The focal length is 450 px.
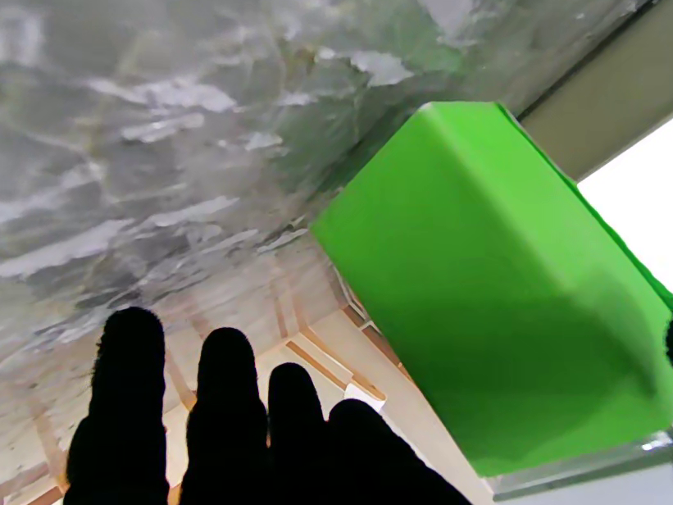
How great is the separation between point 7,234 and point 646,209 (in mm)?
1802

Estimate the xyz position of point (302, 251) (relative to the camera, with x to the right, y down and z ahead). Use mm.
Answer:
(-16, -1, 209)

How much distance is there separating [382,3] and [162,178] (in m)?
0.053

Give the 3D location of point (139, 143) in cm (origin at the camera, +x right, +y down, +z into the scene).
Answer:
(-3.3, -1.8, 7.4)

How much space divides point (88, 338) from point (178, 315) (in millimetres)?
41

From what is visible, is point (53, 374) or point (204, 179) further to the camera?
point (53, 374)

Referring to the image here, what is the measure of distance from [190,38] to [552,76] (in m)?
0.187

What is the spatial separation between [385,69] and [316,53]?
0.087ft

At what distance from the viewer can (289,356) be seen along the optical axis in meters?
0.573

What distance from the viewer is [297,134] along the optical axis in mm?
105

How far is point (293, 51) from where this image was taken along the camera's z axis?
0.250ft

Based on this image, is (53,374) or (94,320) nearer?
(94,320)

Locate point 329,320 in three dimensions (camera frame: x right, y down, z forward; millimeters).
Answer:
(-9, 95, 635)

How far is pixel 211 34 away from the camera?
0.206 feet

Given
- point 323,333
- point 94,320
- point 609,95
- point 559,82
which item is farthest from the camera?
point 323,333

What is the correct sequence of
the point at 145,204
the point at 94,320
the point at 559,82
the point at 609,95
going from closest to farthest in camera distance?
1. the point at 145,204
2. the point at 94,320
3. the point at 609,95
4. the point at 559,82

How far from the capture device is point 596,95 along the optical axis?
7.60 inches

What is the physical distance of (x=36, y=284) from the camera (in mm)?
96

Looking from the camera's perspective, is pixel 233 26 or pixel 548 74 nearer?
pixel 233 26

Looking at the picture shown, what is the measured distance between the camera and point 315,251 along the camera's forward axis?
0.226 m

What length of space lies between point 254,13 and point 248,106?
0.070 feet

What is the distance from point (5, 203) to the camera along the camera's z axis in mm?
68

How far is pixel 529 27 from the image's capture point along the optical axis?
0.131 metres
